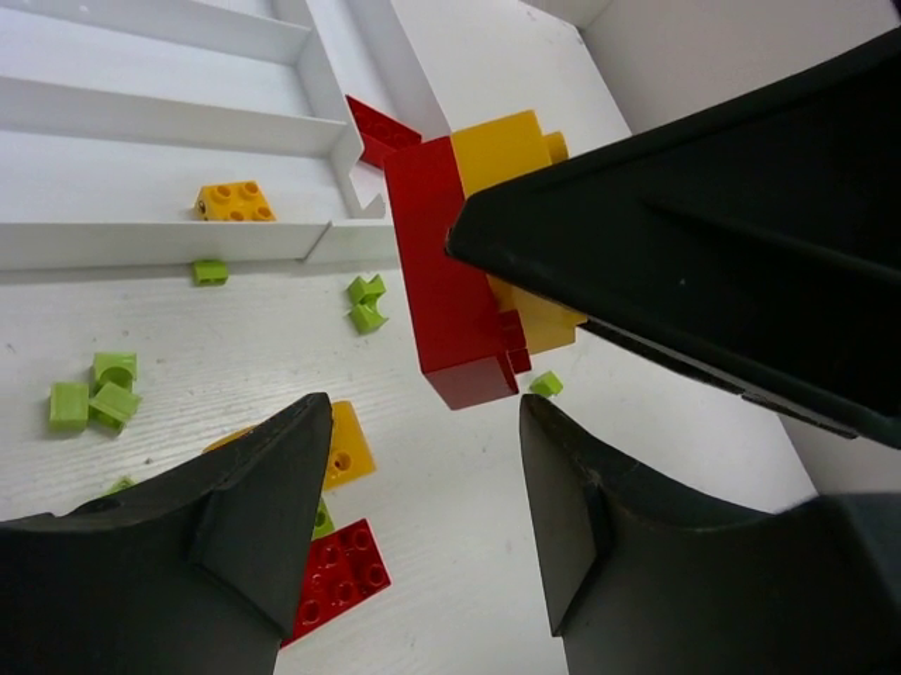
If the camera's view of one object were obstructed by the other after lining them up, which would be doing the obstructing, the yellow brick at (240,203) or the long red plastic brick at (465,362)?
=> the long red plastic brick
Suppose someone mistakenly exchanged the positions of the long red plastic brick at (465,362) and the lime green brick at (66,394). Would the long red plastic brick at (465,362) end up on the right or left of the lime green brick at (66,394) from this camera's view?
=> left
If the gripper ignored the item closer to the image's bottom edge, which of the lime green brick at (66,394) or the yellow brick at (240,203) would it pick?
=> the yellow brick
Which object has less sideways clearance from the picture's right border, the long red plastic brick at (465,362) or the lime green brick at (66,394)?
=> the long red plastic brick
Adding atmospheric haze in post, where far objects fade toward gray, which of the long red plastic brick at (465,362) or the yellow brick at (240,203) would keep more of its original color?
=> the long red plastic brick
